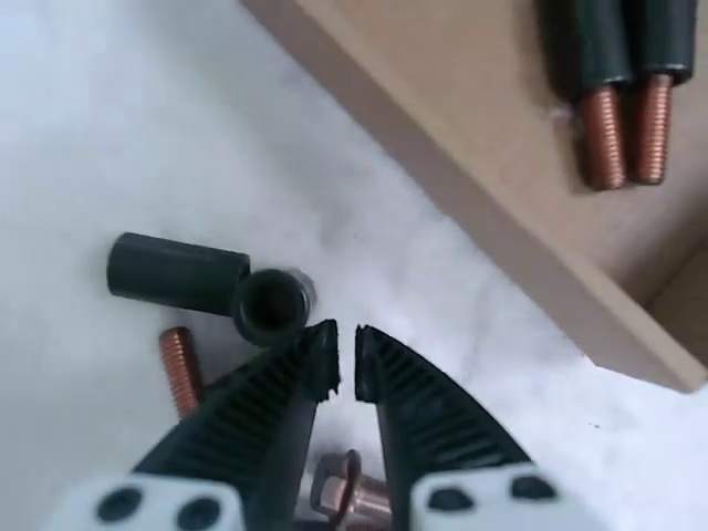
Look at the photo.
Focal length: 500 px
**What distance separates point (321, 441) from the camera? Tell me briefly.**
14.5 cm, roughly.

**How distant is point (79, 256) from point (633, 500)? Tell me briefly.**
Around 18.0 cm.

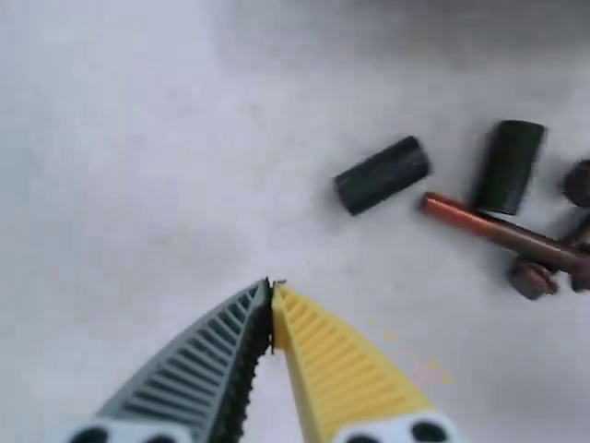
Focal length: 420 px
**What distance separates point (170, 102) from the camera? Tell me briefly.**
16.6 cm, roughly.

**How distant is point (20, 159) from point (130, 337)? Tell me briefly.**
Around 8.6 cm.

